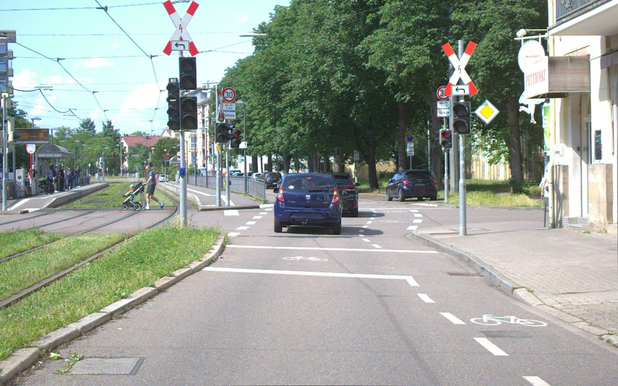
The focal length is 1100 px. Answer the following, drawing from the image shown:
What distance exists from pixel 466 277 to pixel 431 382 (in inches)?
340

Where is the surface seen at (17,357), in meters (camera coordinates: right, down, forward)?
(-2.17, 1.25, 8.25)

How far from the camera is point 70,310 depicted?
35.7ft

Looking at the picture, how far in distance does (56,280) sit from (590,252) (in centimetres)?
921

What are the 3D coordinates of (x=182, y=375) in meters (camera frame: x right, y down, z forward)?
(-0.92, 1.37, 8.16)

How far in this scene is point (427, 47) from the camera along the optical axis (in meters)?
44.6

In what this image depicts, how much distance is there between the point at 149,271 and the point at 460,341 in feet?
19.9

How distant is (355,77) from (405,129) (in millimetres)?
10099

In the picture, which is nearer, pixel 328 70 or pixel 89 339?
pixel 89 339

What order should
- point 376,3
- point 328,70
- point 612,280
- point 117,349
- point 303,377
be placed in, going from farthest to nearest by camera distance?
point 328,70
point 376,3
point 612,280
point 117,349
point 303,377

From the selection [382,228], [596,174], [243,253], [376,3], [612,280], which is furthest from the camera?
[376,3]

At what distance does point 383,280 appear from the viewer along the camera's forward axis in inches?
622

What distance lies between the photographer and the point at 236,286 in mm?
14270

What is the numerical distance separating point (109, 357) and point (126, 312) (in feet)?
7.95

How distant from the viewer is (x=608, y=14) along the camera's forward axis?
64.6 ft

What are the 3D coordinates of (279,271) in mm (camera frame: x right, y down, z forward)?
(-406, 1227, 16479)

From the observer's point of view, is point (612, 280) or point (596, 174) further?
point (596, 174)

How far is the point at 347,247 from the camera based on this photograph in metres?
22.0

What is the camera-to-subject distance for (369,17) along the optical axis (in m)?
54.9

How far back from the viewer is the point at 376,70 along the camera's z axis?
185 ft

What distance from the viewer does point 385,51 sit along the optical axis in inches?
1799

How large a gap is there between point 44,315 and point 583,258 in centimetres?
1028

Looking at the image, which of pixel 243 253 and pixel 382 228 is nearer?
pixel 243 253
